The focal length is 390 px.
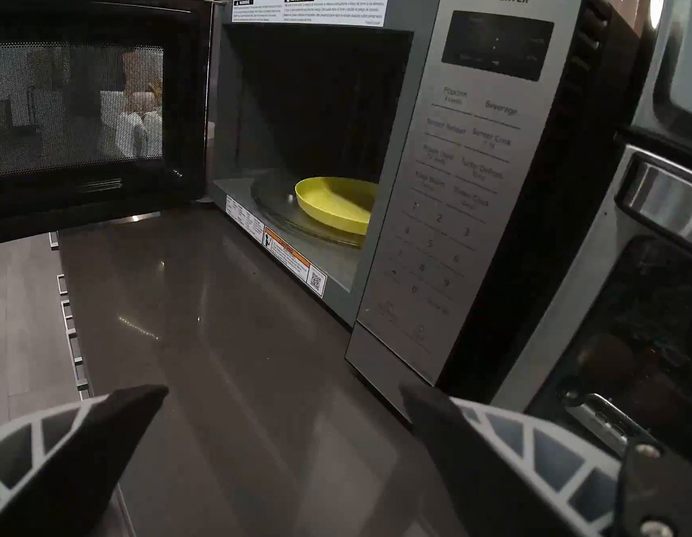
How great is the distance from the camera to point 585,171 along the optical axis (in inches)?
8.03

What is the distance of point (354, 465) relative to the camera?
268 mm

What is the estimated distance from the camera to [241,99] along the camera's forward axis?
1.880 feet

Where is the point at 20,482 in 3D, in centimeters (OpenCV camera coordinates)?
(-5.6, 3.8, 5.3)

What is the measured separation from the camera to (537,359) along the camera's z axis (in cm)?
21.8

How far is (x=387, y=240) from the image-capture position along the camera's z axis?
286 millimetres

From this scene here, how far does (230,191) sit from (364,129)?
31.0 centimetres

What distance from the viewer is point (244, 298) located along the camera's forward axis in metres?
0.418

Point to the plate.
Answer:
(334, 200)

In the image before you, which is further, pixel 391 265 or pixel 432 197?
pixel 391 265

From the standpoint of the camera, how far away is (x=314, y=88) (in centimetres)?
64.5

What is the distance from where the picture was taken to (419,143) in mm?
252

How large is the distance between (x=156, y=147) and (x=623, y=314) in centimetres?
57.3

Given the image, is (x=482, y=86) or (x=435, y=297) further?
(x=435, y=297)

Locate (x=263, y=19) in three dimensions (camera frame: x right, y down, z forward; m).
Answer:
(-0.088, -0.284, 0.422)

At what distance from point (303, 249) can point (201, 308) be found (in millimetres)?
135

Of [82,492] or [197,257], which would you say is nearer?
[82,492]

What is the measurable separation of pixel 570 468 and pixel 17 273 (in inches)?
90.80
